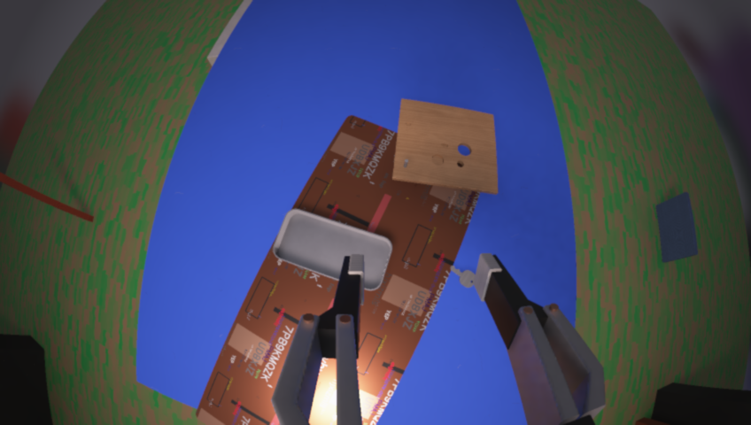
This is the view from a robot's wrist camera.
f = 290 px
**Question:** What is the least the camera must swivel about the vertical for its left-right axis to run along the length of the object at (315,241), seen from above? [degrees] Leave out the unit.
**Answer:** 18

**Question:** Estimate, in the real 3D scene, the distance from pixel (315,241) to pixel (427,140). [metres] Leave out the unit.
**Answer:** 0.24

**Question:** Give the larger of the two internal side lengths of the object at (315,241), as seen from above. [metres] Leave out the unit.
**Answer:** 0.16

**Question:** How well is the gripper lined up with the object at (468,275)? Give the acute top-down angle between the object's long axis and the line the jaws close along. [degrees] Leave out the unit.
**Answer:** 37

